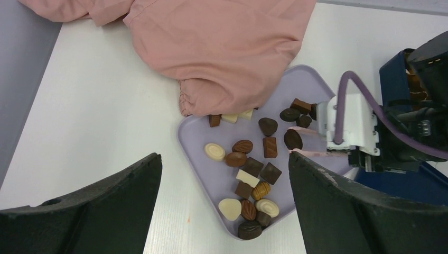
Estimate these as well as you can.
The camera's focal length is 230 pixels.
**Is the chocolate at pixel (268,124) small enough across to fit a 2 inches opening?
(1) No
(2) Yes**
(2) Yes

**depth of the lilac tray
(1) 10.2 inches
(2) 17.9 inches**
(2) 17.9 inches

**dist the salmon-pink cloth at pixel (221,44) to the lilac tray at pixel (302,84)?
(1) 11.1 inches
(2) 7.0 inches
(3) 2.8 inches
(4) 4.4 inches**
(2) 7.0 inches

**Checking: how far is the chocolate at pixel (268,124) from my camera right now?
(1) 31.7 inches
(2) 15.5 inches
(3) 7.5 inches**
(2) 15.5 inches

